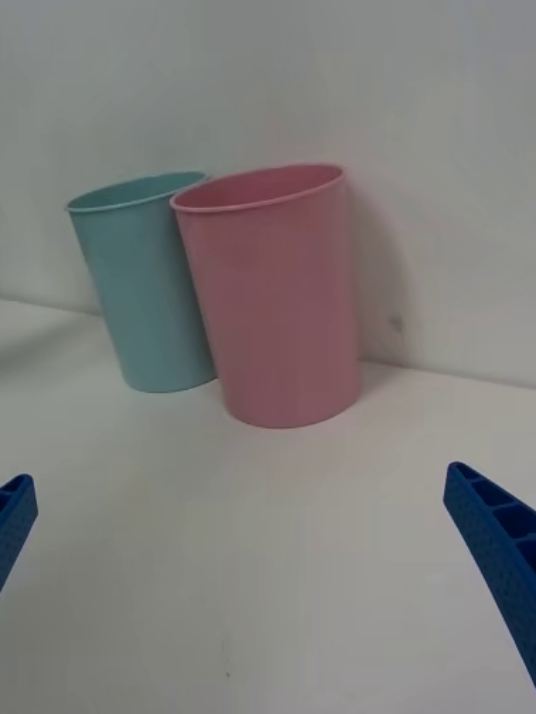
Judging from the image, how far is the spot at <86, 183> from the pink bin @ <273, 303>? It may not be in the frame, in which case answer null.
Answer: 435 millimetres
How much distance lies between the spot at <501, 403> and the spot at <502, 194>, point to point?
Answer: 191 millimetres
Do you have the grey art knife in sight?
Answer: no
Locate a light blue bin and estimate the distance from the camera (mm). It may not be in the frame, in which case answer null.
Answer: <146, 287>, 579 millimetres
